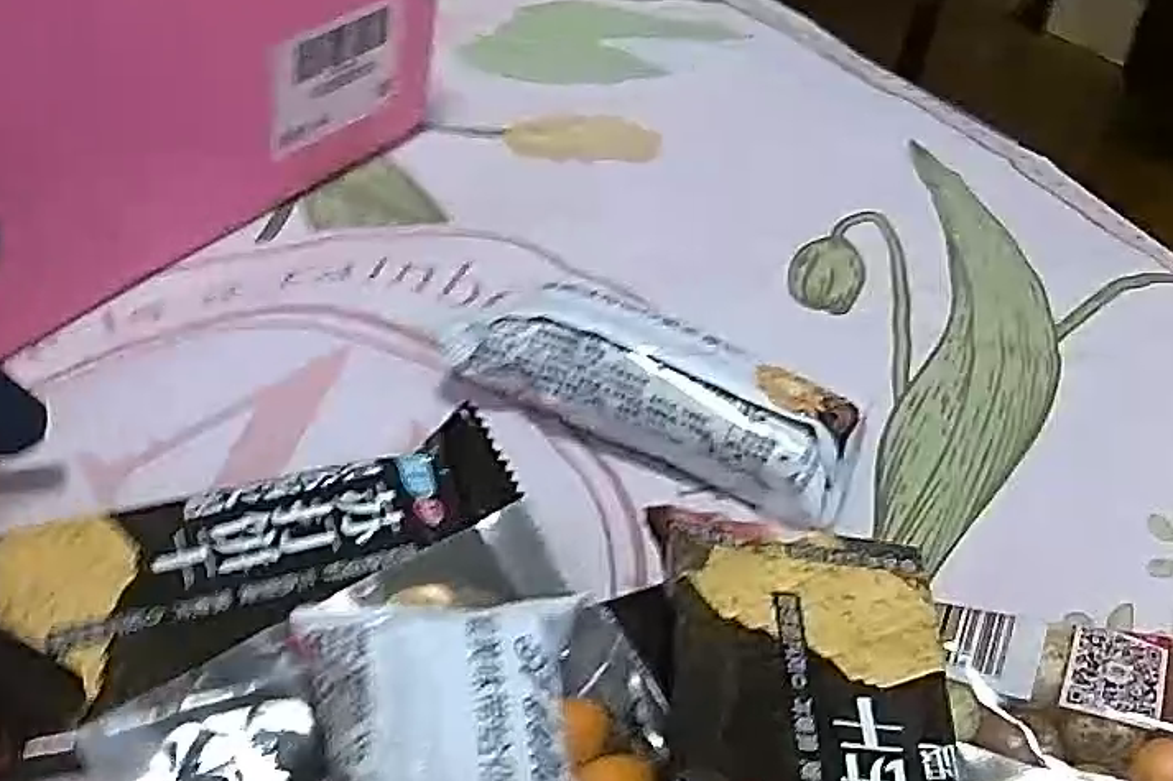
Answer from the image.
The gripper is over the black packet seen at (132, 600) and must go to the noodle packet seen at (652, 385). Which way across the image should it move, right or left?
a) left
b) right
Answer: b)
Putting the black packet seen at (132, 600) into the spot the noodle packet seen at (652, 385) currently occupies means moving it which way in the image, right or left?
a) left
b) right
Answer: b)
Once the picture is rotated 180 degrees, which would have the smaller top-origin y pixel value, the noodle packet seen at (652, 385) or the black packet seen at (132, 600)?
a) the noodle packet
b) the black packet
Answer: b)
